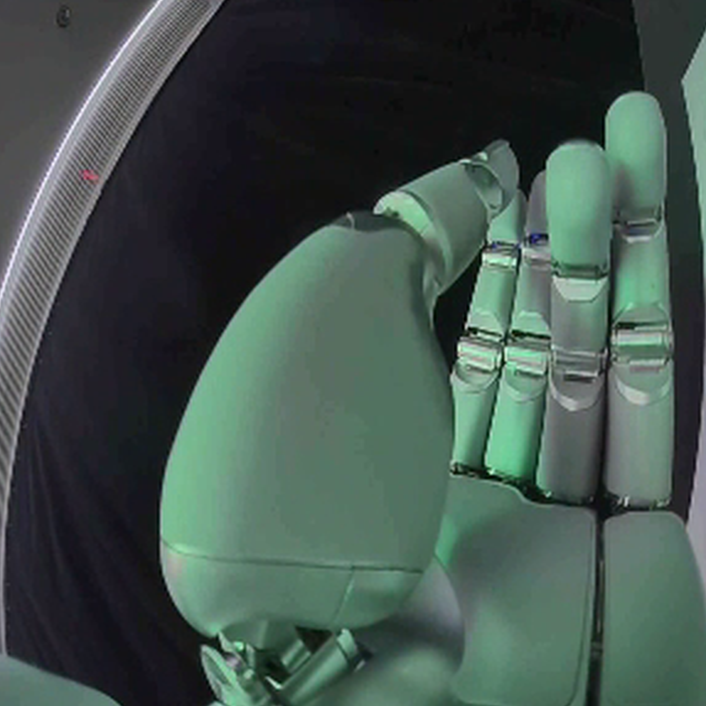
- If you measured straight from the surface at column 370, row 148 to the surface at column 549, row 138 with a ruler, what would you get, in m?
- roughly 0.419 m
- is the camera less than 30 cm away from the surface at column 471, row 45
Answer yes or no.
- no
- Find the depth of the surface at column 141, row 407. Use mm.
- roughly 833 mm
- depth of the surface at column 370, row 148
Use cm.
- roughly 72.3 cm
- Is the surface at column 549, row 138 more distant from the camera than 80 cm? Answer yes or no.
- no
